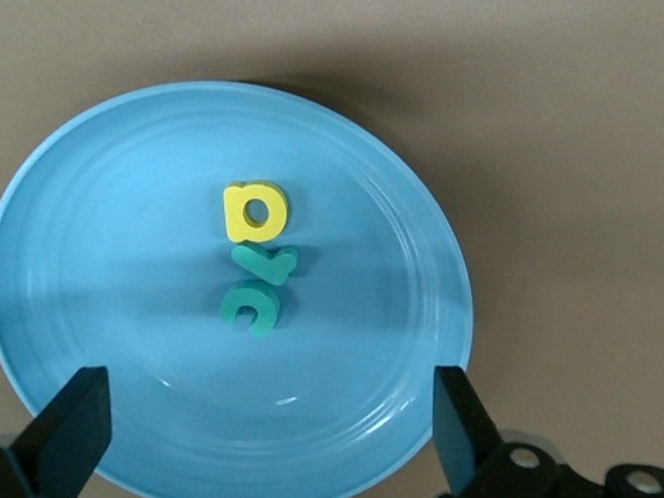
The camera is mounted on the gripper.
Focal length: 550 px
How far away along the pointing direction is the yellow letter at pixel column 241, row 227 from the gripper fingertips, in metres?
0.059m forward.
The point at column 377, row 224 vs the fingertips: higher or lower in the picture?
The point at column 377, row 224 is higher in the picture.
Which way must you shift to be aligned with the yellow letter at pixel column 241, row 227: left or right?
Going by the photo, left.
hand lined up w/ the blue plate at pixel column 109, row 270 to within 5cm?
No
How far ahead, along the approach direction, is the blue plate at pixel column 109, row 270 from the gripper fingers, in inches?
Roughly 2.9in ahead of the tips.
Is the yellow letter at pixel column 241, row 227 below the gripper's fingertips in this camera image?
No.
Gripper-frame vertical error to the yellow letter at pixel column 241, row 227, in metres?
It's 0.034m up in the gripper's frame.
